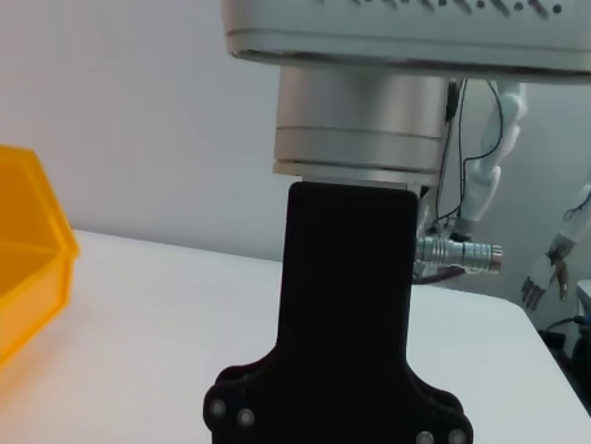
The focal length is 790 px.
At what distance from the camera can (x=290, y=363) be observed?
0.215 metres

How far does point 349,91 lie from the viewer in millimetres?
200

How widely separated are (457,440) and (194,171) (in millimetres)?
573

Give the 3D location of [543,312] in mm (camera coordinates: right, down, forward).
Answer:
(895, 327, 2938)

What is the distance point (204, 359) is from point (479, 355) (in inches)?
8.15

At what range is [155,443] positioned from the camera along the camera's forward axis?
0.402 meters

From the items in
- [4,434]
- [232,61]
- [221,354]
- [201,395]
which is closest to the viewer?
[4,434]

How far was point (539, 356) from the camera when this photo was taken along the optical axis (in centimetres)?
60.6

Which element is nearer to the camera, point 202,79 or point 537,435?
point 537,435

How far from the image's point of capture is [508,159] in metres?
2.828

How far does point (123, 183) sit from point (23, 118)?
0.115m

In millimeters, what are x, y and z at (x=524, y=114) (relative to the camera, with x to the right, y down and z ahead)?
(637, -301, 2247)

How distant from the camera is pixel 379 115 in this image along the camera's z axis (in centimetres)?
20.1

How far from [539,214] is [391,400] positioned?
278.2cm

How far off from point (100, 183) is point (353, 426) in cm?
59.7

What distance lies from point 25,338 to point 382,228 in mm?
285

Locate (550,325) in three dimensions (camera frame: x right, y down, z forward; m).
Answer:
(0.919, 0.374, 2.945)

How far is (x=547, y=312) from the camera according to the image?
9.636ft

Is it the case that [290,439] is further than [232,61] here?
No

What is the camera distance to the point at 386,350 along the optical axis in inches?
8.36

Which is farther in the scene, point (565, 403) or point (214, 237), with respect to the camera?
point (214, 237)

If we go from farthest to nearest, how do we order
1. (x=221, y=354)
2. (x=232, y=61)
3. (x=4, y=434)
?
(x=232, y=61), (x=221, y=354), (x=4, y=434)

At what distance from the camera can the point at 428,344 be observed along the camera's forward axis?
0.594 meters
